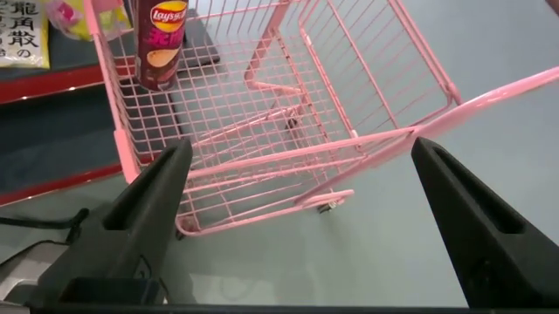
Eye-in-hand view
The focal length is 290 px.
[request] Taking the spot at pixel (x=171, y=52) as the reference, how far behind it is the spot at pixel (x=222, y=230) in depth (meters)?
[reply] Roughly 0.57 metres.
[request] Taking 3 metres as the threshold, is the spot at pixel (x=549, y=194) beyond it from the camera? Reply YES or NO.
[reply] NO
[request] Measure the spot at pixel (x=463, y=67) to the spot at pixel (x=541, y=158), straight line. I need it in meters.
[reply] My estimate is 0.61 metres.
[request] Taking depth into account, what's the distance between the spot at pixel (x=549, y=194) and the spot at pixel (x=222, y=230) (meters)?
[reply] It comes to 1.60 metres.
[request] From where the camera is, is the spot at pixel (x=251, y=99) the more distant one compared to the spot at pixel (x=519, y=171)? Reply YES or NO.
[reply] NO
[request] From where this photo was taken, how far away is the spot at pixel (x=541, y=158) (meters)?
[reply] The spot at pixel (x=541, y=158) sits about 1.45 metres away.
[request] From this vantage point, how far off is the spot at pixel (x=463, y=67) (meters)?
[reply] I'd estimate 1.57 metres.
[request] How far is the spot at pixel (x=519, y=171) to the spot at pixel (x=251, y=99) (meters)?
[reply] That's roughly 1.37 metres.
